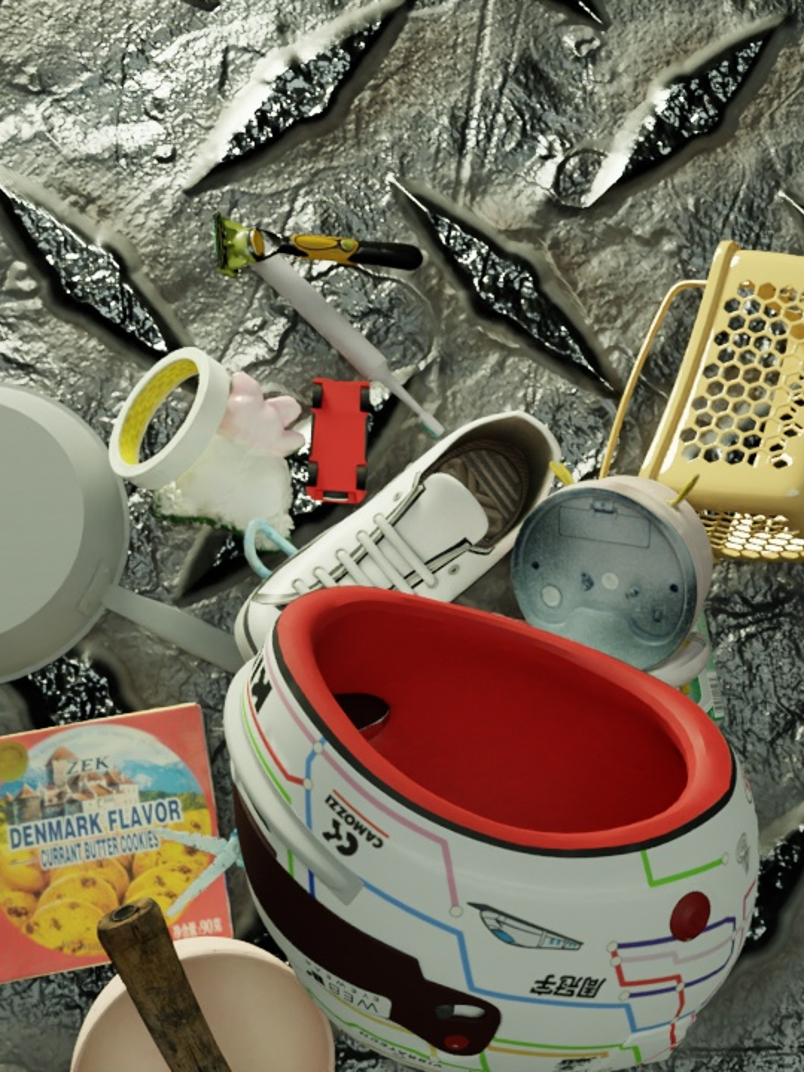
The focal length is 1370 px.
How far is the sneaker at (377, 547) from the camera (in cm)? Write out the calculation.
Opposite edges: (245, 656), (546, 425)
Real span across the line of sight ~ 23.1 cm
Apparent span = sqrt((546 - 245)**2 + (656 - 425)**2) = 379 px
Depth = focal length * real span / apparent span = 1370 * 23.1 / 379 = 83.5 cm
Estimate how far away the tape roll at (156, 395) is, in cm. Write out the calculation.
Opposite edges: (209, 355), (130, 482)
Real span across the line of sight ~ 9.4 cm
Apparent span = sqrt((209 - 130)**2 + (482 - 355)**2) = 150 px
Depth = focal length * real span / apparent span = 1370 * 9.4 / 150 = 85.9 cm
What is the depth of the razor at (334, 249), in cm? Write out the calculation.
Opposite edges: (213, 231), (422, 263)
Real span across the line of sight ~ 14.1 cm
Apparent span = sqrt((422 - 213)**2 + (263 - 231)**2) = 211 px
Depth = focal length * real span / apparent span = 1370 * 14.1 / 211 = 91.5 cm
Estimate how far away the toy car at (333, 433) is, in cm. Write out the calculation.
Opposite edges: (343, 380), (334, 503)
Real span across the line of sight ~ 8.1 cm
Apparent span = sqrt((343 - 334)**2 + (503 - 380)**2) = 123 px
Depth = focal length * real span / apparent span = 1370 * 8.1 / 123 = 90.2 cm
